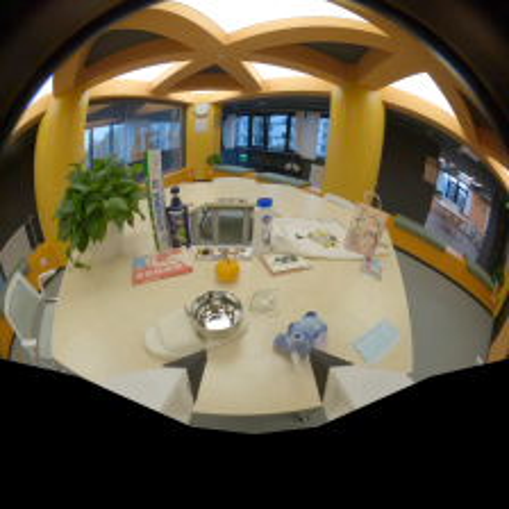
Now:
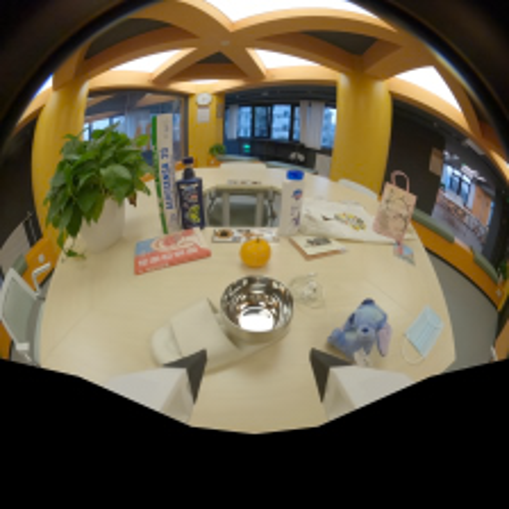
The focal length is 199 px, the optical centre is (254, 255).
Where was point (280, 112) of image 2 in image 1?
[278, 121]
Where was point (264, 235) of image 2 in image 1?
[239, 253]
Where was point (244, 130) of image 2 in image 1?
[242, 138]
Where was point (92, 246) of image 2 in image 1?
[96, 259]
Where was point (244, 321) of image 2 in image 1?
[209, 323]
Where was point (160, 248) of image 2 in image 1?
[153, 264]
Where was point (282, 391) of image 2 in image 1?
[234, 377]
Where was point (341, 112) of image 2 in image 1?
[334, 124]
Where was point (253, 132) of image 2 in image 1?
[250, 142]
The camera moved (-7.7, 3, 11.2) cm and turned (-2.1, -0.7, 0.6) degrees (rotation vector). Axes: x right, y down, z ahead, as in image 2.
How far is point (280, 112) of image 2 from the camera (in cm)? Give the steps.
Same point in image 1: (278, 121)
Lens distortion: too large to triangulate
Estimated depth ≈ 449.6 cm
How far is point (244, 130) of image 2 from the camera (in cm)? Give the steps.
Same point in image 1: (242, 138)
Lens distortion: too large to triangulate
Estimated depth ≈ 532.8 cm
